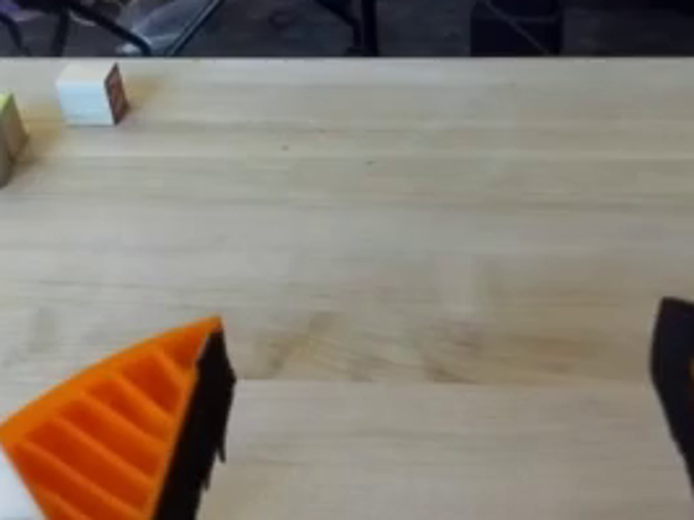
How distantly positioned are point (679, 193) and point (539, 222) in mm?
85

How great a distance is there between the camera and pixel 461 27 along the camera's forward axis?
2.79 meters

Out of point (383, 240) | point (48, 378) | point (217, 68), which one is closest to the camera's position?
point (48, 378)

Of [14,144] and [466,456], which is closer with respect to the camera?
[466,456]

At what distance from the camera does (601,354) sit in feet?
1.39

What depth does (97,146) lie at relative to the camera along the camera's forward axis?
588 mm

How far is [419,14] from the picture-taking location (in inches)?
113.11

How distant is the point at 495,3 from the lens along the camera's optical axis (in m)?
1.54

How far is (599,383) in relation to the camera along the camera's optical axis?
40.9cm

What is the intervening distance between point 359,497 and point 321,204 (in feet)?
0.66

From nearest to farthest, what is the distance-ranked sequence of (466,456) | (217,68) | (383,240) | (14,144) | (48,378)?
(466,456)
(48,378)
(383,240)
(14,144)
(217,68)

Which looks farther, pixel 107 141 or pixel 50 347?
pixel 107 141

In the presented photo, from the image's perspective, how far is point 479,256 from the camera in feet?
1.59

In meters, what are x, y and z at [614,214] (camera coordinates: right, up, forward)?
(0.145, 0.025, 0.506)

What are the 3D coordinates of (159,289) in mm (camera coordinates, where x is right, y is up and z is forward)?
(-91, -15, 477)

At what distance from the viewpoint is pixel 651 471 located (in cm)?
36.8

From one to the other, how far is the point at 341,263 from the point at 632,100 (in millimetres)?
245

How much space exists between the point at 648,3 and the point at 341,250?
2.62 metres

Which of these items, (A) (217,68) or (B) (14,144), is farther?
(A) (217,68)

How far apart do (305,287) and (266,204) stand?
7.8 centimetres

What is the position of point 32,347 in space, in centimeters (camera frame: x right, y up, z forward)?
(-14.3, -4.0, 44.9)

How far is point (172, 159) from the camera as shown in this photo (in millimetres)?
572
